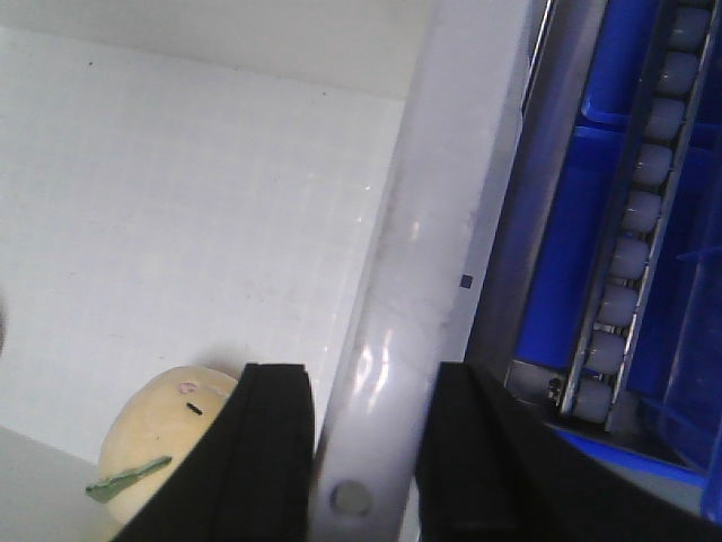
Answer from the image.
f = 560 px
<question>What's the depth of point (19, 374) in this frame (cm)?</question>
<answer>Looks like 36.7 centimetres.</answer>
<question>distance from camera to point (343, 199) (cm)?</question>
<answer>The depth is 32.4 centimetres.</answer>
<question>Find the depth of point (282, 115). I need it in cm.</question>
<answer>About 33.4 centimetres.</answer>
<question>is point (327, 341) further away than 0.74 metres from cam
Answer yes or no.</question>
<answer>no</answer>
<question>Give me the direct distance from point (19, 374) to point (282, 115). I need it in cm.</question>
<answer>It comes to 24.1 centimetres.</answer>
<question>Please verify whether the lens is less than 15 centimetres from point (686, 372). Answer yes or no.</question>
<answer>no</answer>
